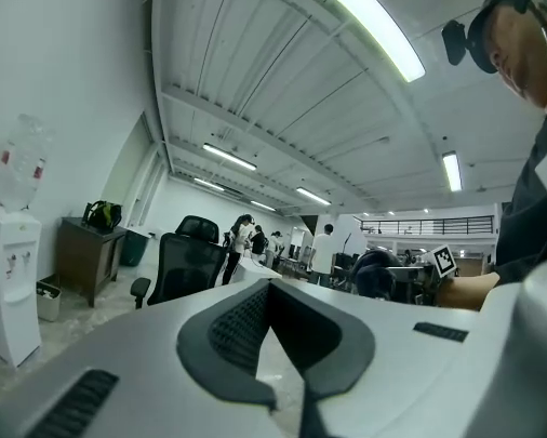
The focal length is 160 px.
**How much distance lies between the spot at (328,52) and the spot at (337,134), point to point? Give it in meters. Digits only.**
1.30

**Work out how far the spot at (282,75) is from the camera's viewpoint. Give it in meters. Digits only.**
1.45

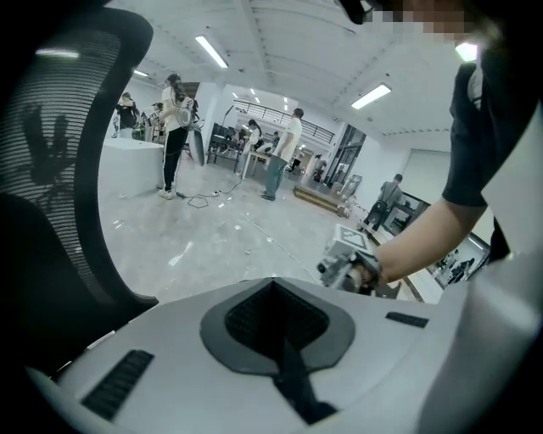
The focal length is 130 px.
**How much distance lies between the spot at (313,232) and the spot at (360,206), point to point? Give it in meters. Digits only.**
3.12

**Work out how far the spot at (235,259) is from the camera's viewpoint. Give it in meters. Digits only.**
1.03

